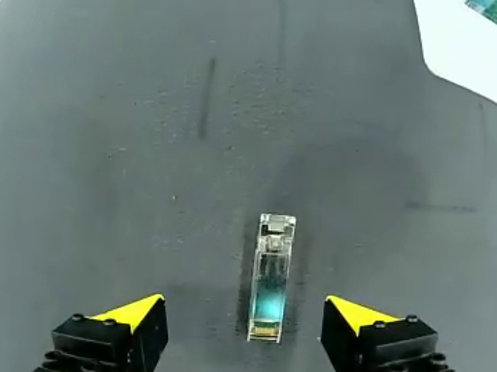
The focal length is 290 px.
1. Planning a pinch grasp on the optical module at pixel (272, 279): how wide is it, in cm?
1.5cm
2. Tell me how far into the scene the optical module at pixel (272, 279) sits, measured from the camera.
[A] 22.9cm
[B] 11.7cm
B
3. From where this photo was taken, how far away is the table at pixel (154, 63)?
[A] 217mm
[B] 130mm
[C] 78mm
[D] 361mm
B
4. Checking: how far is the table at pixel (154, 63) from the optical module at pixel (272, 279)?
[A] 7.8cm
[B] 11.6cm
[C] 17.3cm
B
